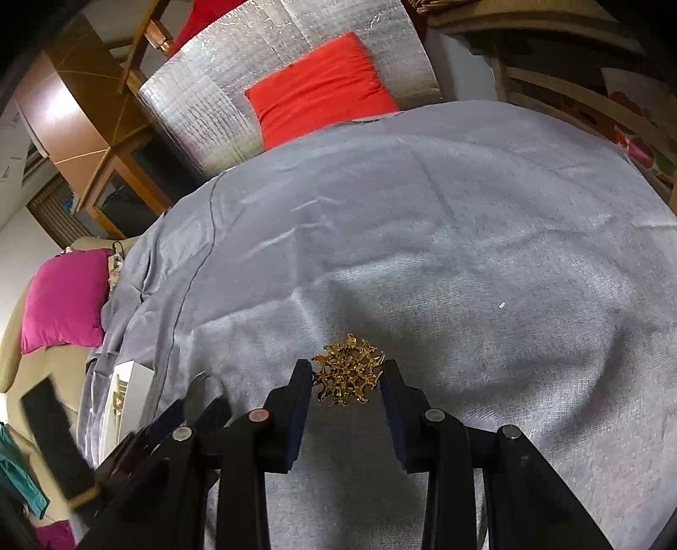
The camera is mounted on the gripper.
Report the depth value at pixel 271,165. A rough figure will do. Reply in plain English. Pixel 271,165 is at a depth of 55 centimetres.
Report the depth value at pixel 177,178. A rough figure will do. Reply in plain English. Pixel 177,178 is at a depth of 83 centimetres.
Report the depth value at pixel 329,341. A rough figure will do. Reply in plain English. Pixel 329,341 is at a depth of 20 centimetres.
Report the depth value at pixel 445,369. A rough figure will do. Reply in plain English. Pixel 445,369 is at a depth of 15 centimetres.
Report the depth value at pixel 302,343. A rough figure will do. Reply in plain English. Pixel 302,343 is at a depth of 22 centimetres.
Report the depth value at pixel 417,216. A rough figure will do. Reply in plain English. Pixel 417,216 is at a depth of 25 centimetres.
